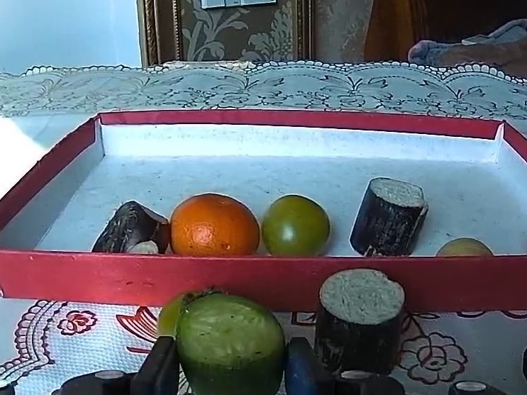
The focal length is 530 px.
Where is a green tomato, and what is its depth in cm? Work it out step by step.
Pixel: (293, 228)
Edges: (262, 225), (329, 225)
Size in the image = 329 - 262 = 67 px
Physical size ≈ 3.3 cm
Depth = focal length × physical size / size in the image = 530 × 3.3 / 67 = 26.1 cm
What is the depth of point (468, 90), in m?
0.569
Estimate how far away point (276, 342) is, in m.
0.145
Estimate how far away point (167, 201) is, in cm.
33.1
